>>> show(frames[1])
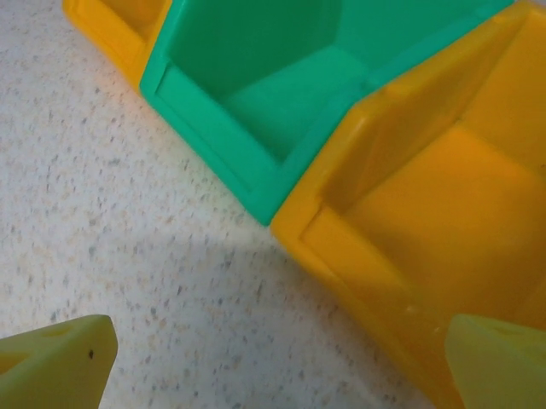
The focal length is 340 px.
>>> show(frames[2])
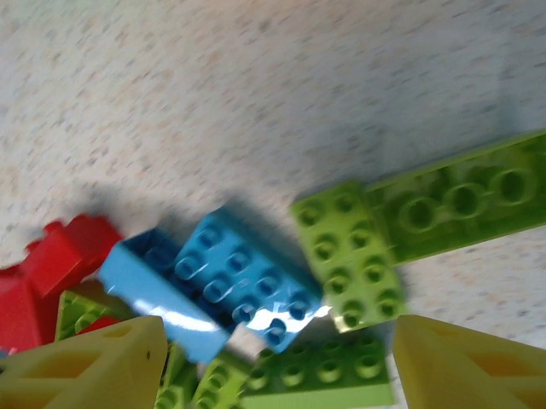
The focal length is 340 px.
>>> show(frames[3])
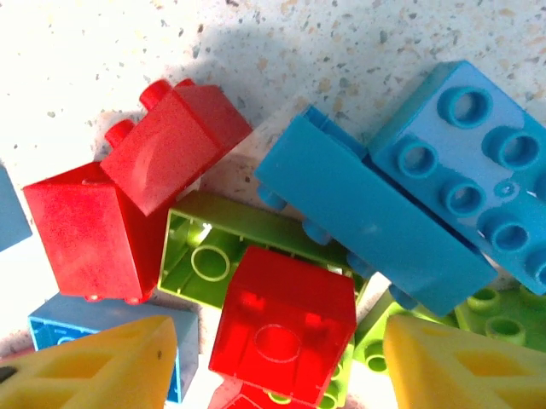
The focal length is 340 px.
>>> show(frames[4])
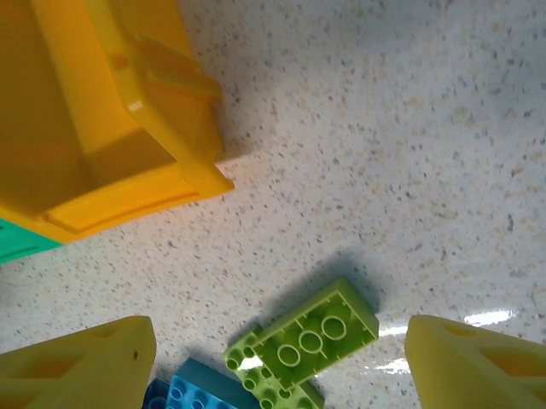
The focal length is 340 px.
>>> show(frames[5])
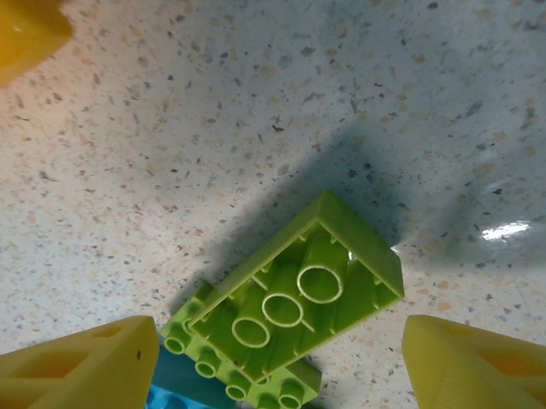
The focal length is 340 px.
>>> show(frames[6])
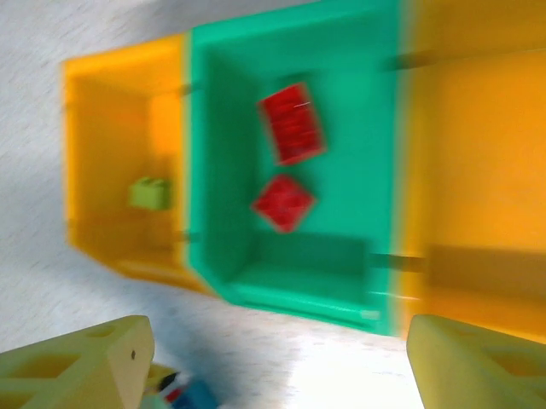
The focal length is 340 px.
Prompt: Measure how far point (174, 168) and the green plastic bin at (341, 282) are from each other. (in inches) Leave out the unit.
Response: 7.0

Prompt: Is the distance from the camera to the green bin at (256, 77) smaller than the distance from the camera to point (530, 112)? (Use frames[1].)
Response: nope

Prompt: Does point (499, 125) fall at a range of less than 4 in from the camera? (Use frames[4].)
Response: nope

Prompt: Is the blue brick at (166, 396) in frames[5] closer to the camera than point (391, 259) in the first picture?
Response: yep

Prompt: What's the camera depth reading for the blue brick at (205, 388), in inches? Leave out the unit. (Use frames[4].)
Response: 8.4

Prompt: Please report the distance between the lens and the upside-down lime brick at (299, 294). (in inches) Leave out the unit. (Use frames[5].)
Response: 3.9

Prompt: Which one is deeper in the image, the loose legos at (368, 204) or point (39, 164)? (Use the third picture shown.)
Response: point (39, 164)

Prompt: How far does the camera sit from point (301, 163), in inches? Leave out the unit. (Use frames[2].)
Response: 6.0

